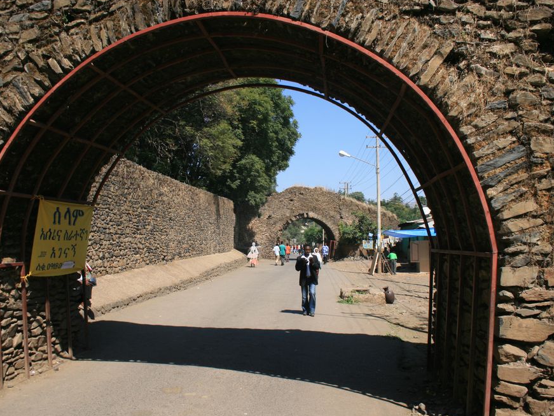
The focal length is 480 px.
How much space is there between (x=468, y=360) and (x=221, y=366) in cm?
362

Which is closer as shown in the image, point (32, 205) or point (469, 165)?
point (469, 165)

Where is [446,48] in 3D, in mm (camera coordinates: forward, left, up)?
(5013, -1761, 1664)

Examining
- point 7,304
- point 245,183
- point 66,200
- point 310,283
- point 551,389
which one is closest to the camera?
point 551,389

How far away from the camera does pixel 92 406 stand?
18.7ft

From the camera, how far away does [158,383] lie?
6567mm

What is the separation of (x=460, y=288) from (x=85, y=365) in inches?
225

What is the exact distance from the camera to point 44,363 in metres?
7.33

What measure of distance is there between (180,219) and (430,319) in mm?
15747

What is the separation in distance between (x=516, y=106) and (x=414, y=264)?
28.5m

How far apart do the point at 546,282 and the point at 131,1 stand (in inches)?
216

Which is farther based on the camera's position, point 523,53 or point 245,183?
point 245,183

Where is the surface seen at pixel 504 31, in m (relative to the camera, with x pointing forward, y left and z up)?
(5.07, -2.38, 1.85)

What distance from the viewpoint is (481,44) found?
16.6 feet

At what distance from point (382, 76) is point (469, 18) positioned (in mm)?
1143

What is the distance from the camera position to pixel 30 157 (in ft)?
22.3

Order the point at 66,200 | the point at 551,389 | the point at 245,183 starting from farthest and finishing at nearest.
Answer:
1. the point at 245,183
2. the point at 66,200
3. the point at 551,389

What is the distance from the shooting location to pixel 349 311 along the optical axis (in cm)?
1310

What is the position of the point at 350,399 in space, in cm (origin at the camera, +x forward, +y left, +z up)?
(611, -93, -244)

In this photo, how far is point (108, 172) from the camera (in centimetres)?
858

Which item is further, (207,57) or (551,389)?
(207,57)

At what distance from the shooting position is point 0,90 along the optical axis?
588 centimetres

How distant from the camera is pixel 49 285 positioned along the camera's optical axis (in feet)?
24.9
